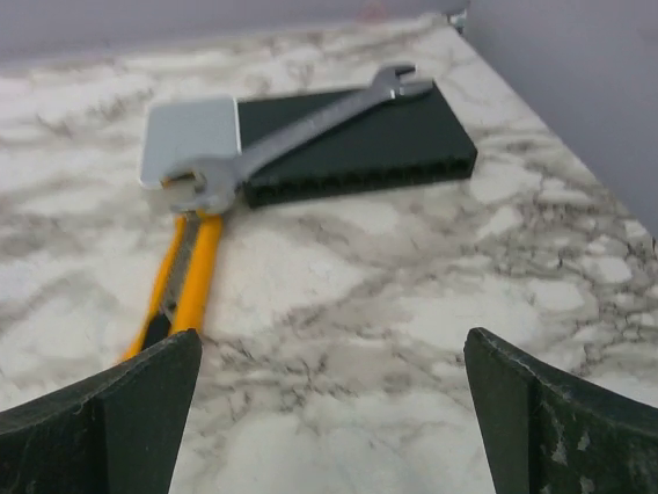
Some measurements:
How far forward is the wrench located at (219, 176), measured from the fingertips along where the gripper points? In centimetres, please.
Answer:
14.9
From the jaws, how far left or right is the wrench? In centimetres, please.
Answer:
left 7.3
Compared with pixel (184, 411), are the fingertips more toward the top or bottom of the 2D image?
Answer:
top
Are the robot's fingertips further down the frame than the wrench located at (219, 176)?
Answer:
yes
